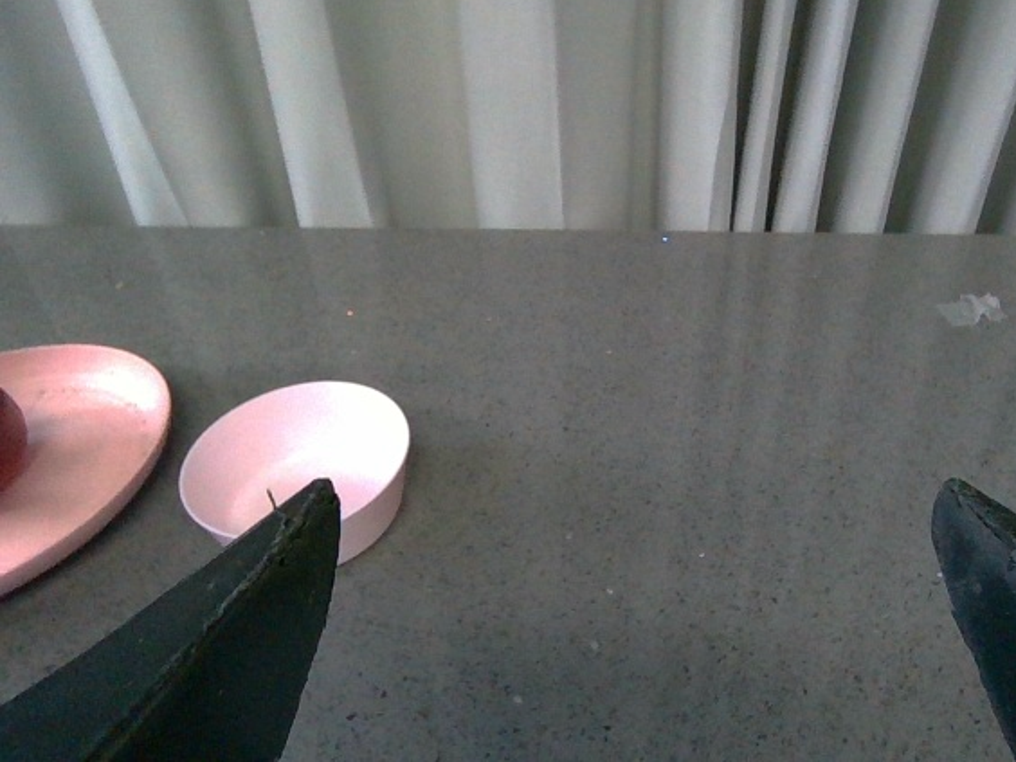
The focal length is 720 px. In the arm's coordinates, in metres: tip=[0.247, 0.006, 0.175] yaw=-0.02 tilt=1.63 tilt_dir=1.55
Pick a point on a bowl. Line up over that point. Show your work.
Bowl: at (334, 429)
Going straight down, the gripper lands: below the image
Offset right in the image ≈ -0.164 m
Offset up in the image ≈ 0.286 m
Image right, in the arm's axes = (cos(yaw), sin(yaw)) = (cos(-0.02), sin(-0.02)) = (1.000, -0.020)
Image up, in the arm's axes = (-sin(yaw), cos(yaw)) = (0.020, 1.000)
Move = offset right * image right + offset up * image up = -0.164 * (1.000, -0.020) + 0.286 * (0.020, 1.000) = (-0.158, 0.289) m
Goal = tip + move = (0.247, 0.006) + (-0.158, 0.289) = (0.089, 0.295) m
Distance to move = sqrt((-0.158)^2 + 0.289^2) = 0.329 m
Lined up before the move (within 0.02 m)? 0.329 >= 0.02, so no
